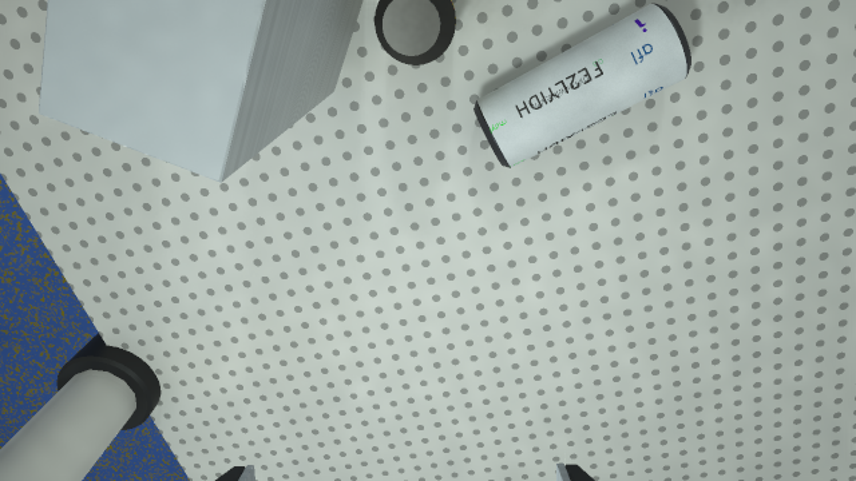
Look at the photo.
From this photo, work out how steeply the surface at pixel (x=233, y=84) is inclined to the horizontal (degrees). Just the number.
0

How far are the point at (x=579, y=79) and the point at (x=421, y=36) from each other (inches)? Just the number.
4

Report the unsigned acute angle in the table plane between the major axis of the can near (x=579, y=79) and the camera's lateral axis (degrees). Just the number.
30

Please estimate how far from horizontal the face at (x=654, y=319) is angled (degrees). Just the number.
0

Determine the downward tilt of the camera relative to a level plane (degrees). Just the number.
65

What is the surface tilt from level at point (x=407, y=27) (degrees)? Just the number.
0

